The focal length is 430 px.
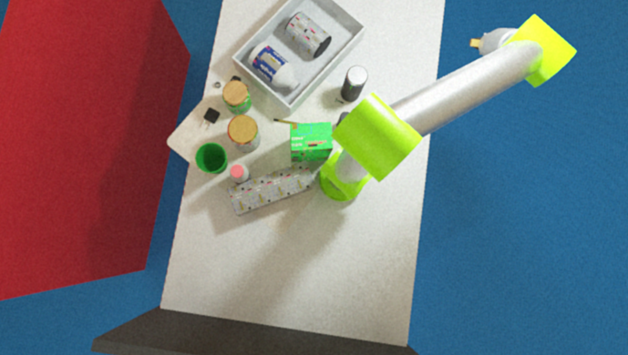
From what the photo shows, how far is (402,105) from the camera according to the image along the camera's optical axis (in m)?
0.62

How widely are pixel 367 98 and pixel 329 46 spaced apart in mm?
644

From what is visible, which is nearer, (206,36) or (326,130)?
(326,130)

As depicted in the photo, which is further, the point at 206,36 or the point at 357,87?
the point at 206,36

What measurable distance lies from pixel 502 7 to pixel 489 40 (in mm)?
1553

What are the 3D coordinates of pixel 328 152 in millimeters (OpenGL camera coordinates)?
(34, 61, -1032)

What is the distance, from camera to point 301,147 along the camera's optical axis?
983 millimetres

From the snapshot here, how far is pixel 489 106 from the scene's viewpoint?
213.1 centimetres

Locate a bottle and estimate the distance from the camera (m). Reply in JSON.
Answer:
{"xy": [273, 66], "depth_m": 1.091}

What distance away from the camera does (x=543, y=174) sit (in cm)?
209.7

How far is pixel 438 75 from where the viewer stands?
2.14m

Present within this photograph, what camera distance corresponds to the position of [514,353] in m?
1.97

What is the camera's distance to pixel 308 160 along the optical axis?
1.12 m

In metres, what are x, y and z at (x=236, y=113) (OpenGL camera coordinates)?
(-0.203, 0.168, -1.118)

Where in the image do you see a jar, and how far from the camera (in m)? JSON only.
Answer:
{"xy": [236, 97], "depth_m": 1.051}

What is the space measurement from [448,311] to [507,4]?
156.8cm

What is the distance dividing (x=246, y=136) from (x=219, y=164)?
141mm

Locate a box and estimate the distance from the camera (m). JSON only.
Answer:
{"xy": [271, 188], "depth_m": 1.053}

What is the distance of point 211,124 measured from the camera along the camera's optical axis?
44.23 inches

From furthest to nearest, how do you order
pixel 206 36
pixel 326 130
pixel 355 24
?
pixel 206 36, pixel 355 24, pixel 326 130
